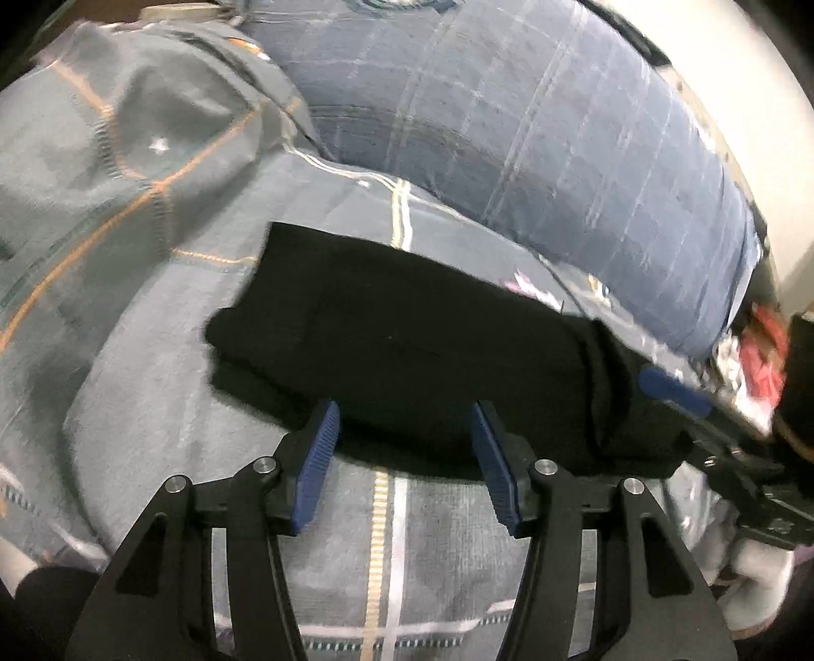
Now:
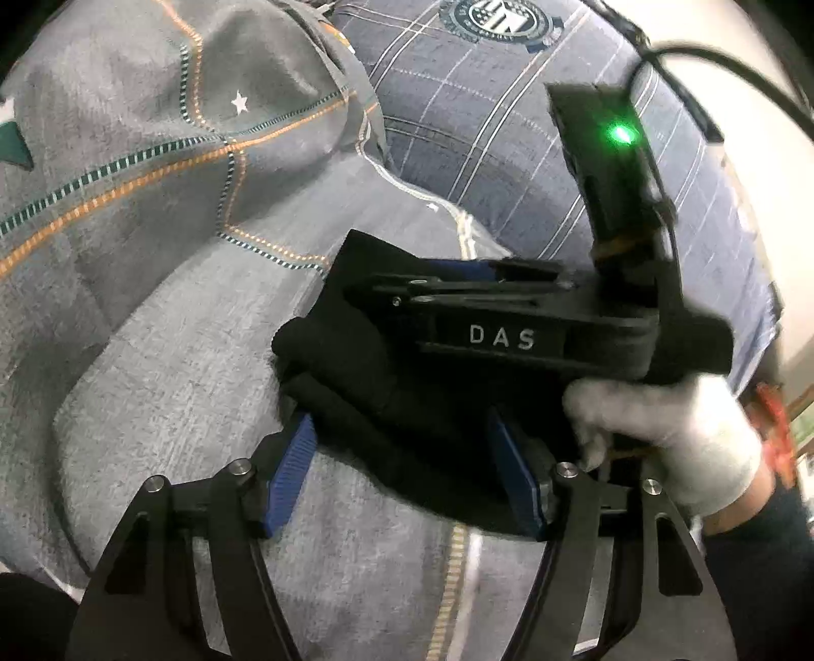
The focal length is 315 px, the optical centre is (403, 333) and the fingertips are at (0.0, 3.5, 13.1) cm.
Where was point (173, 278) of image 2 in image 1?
[133, 304]
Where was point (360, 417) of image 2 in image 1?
[279, 395]
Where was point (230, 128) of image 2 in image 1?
[153, 170]
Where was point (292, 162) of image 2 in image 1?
[214, 181]
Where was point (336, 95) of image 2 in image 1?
[247, 108]
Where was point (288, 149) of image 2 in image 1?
[208, 171]
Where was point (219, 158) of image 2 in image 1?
[145, 202]
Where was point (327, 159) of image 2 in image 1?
[255, 165]
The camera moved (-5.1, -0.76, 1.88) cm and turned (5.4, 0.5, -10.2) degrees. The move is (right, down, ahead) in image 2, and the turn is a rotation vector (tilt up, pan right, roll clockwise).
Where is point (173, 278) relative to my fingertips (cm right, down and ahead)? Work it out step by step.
Same point in image 1: (133, 304)
Lens distortion: too large to triangulate
Depth: about 12.2 cm
Right of the camera: about -11.2 cm
Down from the camera: about -2.7 cm
Offset = (right, down, depth) - fingertips = (-11.2, -2.7, 12.2) - (0.0, 3.5, 13.1) = (-11.2, -6.2, -0.9) cm
Would closing now pinch that exact spot? no
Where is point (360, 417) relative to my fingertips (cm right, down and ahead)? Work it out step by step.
Same point in image 1: (279, 395)
Lens distortion: too large to triangulate
Depth: about 11.2 cm
Right of the camera = (x - centre x) * depth / focal length = (360 - 403) * 11.2 / 315 = -1.5 cm
Down from the camera = (y - centre y) * depth / focal length = (417 - 333) * 11.2 / 315 = 3.0 cm
Offset = (right, down, depth) - fingertips = (-1.5, 3.0, 11.2) - (0.0, 3.5, 13.1) = (-1.5, -0.5, -1.9) cm
Would closing now pinch that exact spot? yes
